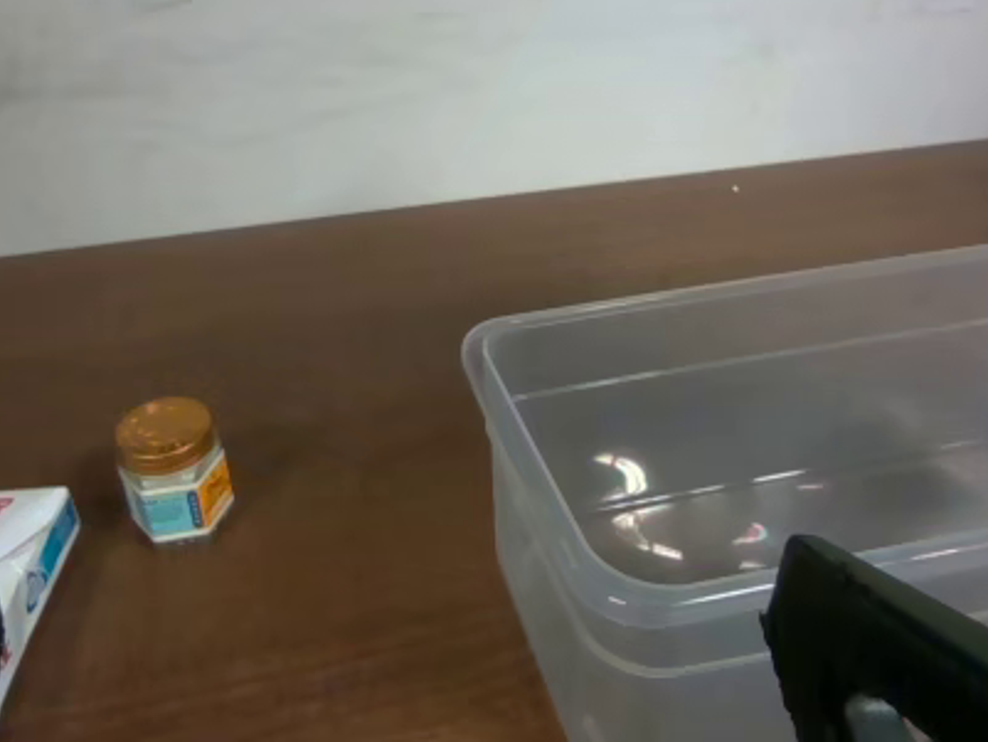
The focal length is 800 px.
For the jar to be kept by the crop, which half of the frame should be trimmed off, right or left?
Right

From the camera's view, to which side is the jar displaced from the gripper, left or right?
Left

